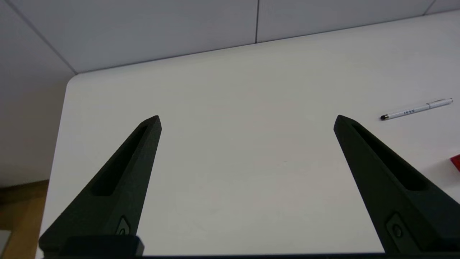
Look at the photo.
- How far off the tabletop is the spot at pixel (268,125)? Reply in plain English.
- Its height is 0.0 cm.
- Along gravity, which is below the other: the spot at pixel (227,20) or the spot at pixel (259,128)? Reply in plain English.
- It's the spot at pixel (259,128).
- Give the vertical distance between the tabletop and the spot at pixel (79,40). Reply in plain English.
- Its height is 8.5 cm.
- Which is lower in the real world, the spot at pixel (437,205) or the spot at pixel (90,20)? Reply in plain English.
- It's the spot at pixel (90,20).
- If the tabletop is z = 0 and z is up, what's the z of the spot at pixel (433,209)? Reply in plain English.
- Its height is 30.6 cm.
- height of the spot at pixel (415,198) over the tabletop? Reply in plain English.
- Its height is 30.4 cm.
